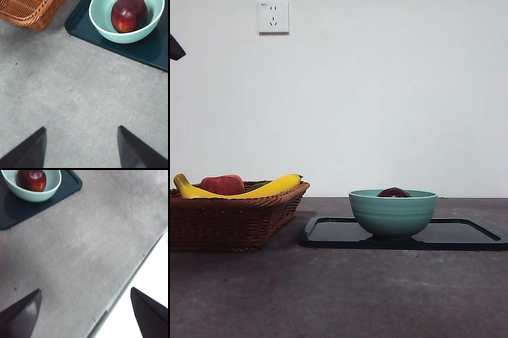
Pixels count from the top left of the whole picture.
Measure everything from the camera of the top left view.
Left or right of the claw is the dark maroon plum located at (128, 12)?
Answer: Should be right.
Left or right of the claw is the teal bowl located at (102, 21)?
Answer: Should be right.
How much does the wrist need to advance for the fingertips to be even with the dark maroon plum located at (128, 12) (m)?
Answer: That'd be 0.258 m.
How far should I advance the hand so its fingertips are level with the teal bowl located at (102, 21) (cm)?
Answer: 29.7 cm forward.
